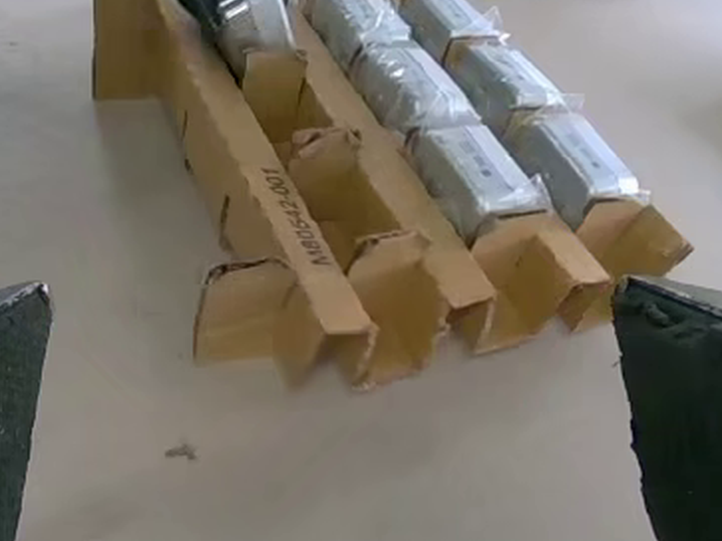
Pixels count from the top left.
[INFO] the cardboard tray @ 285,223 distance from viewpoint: 234 millimeters.
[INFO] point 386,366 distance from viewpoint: 246 millimeters.
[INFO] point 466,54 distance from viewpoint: 315 millimeters.
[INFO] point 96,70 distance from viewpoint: 289 millimeters.
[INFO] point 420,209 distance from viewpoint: 256 millimeters.
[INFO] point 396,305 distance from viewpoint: 247 millimeters.
